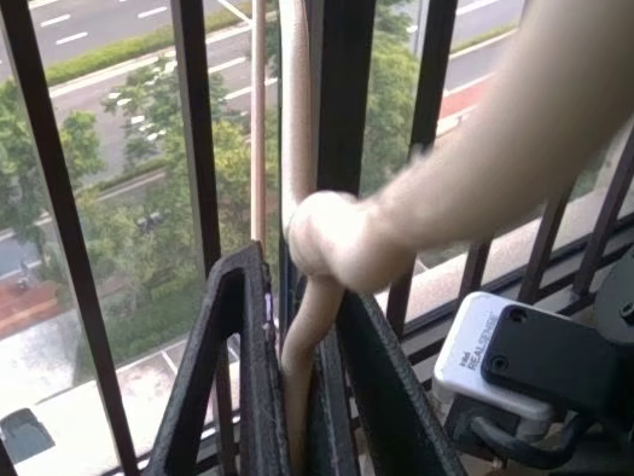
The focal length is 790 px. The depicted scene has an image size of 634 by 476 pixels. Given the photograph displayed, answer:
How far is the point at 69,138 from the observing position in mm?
565

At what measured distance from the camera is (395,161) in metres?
0.793

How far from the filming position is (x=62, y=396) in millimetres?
722

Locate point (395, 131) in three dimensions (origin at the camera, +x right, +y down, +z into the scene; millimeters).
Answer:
(73, -100, 774)

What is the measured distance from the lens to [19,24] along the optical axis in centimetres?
47.8

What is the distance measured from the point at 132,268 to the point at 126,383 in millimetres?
142

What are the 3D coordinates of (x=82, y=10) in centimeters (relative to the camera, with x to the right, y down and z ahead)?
(-15.7, -15.1, 51.9)

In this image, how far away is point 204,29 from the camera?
0.564 meters

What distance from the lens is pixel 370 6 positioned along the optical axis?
2.145 ft

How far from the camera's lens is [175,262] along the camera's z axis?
2.310ft

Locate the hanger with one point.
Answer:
(298, 220)

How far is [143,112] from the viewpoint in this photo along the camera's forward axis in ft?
1.950
